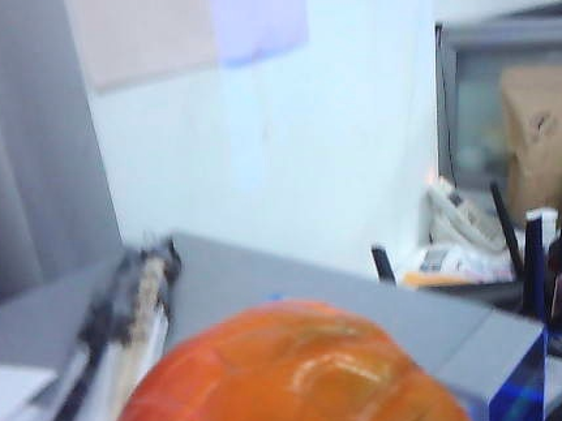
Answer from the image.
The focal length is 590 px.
Depth of pixel (43, 205) from the viewer, in mm? Tell me briefly.
Answer: Pixel (43, 205) lies at roughly 666 mm from the camera.
what is distance of pixel (352, 86) to the camera
(in mm) Tell me briefly.
Answer: Pixel (352, 86) is at a depth of 797 mm.
What distance is there between pixel (453, 343) and pixel (137, 170), in mm? Tell me briefly.
Answer: In the real scene, pixel (453, 343) and pixel (137, 170) are separated by 368 mm, point to point.
In this picture, how far from the camera is pixel (183, 369), in mm? Tell me briefly.
Answer: In this image, the depth of pixel (183, 369) is roughly 108 mm.
Is pixel (59, 99) nearer the camera than pixel (453, 343) is? Answer yes or no.
Answer: no
How far does pixel (137, 170) lie from the point of view of this shot, in mm? Tell me briefly.
Answer: In this image, the depth of pixel (137, 170) is roughly 577 mm.
what's the real distance pixel (531, 43) to pixel (59, 99)
(in mm) Tell me briefly.
Answer: Going straight from pixel (531, 43) to pixel (59, 99) covers 796 mm.
